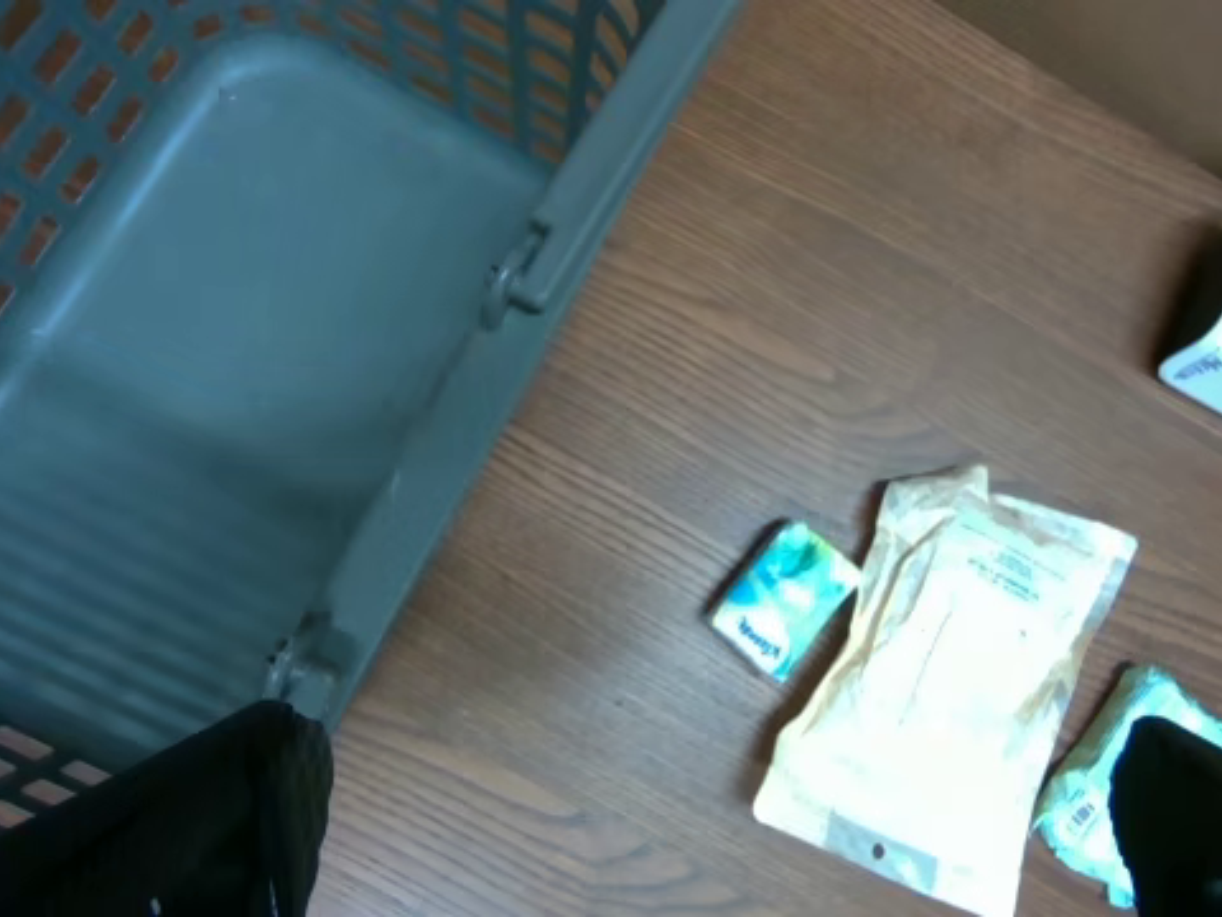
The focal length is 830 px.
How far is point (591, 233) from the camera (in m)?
0.188
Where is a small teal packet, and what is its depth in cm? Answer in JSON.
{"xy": [795, 584], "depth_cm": 44.0}
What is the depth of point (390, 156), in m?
0.437
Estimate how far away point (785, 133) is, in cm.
50.7
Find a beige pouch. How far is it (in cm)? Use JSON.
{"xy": [915, 750], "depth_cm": 43.6}
